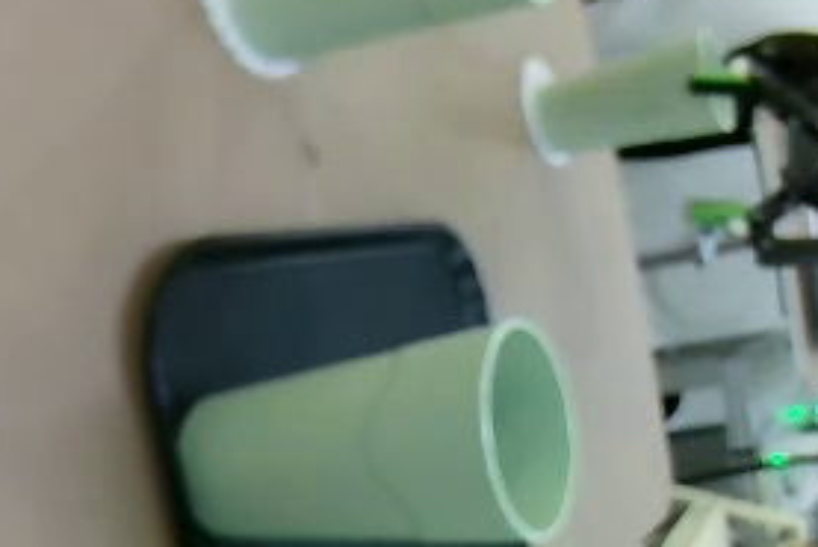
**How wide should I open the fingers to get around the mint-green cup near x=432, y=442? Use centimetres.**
7 cm

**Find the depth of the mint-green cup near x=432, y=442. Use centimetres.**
39 cm

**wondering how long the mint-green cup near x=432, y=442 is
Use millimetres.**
171 mm

